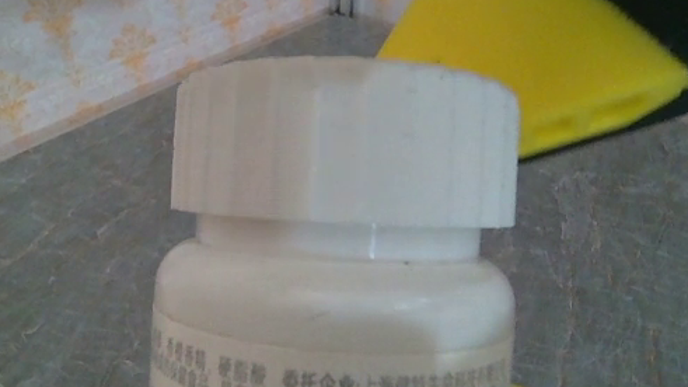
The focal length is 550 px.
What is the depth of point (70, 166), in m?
0.487
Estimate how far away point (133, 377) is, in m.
0.320
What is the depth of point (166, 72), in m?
0.644
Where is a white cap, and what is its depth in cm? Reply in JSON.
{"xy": [362, 140], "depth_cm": 5.1}
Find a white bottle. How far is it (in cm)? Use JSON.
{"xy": [334, 318], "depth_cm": 5.0}
